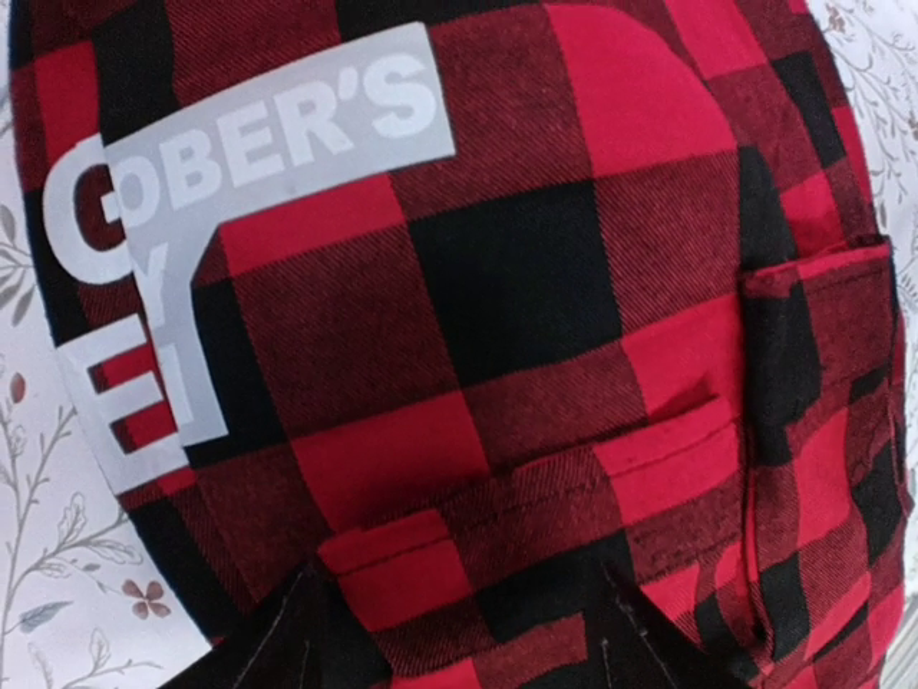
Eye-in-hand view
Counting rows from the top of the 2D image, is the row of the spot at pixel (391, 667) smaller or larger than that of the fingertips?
larger
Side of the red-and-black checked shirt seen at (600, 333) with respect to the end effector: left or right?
right
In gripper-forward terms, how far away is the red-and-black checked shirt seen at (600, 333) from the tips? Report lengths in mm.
30 mm
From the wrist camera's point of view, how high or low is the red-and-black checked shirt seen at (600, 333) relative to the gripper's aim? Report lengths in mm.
up: 44 mm
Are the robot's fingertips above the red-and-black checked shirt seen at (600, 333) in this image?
no
